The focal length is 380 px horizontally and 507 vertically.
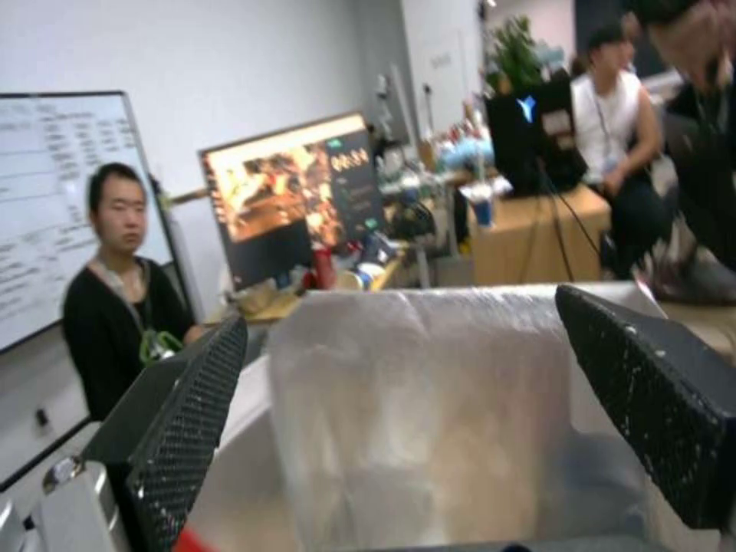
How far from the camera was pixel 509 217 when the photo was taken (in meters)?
1.513

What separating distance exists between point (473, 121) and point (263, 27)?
2254mm

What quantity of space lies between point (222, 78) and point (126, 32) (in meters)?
0.846

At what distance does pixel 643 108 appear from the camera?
206.7 centimetres

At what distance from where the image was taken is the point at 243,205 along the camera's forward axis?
1238mm

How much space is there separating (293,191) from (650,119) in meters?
2.021

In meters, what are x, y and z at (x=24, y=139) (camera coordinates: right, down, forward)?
(-1.731, -0.533, 1.868)

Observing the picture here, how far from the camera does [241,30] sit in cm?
350.4

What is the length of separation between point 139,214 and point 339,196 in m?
0.747

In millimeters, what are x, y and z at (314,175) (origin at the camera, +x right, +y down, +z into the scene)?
(-189, -283, 1348)

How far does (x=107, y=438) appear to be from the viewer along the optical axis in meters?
0.075

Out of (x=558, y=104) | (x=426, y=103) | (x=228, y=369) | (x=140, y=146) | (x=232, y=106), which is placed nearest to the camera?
(x=228, y=369)

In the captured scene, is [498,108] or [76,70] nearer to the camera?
[498,108]

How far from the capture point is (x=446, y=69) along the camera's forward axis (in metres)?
5.271

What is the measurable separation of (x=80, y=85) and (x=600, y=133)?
3.070 m

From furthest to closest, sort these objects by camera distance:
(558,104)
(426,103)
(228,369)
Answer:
(426,103)
(558,104)
(228,369)

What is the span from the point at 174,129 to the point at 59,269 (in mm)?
1148

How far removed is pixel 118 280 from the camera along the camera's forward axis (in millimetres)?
1395

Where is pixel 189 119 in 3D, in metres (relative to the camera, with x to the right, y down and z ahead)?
(-1.381, -0.937, 2.888)

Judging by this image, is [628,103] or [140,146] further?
[140,146]

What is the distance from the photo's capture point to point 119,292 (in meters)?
1.383

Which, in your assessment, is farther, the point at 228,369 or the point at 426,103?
the point at 426,103

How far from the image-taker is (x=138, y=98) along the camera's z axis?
2.521 metres
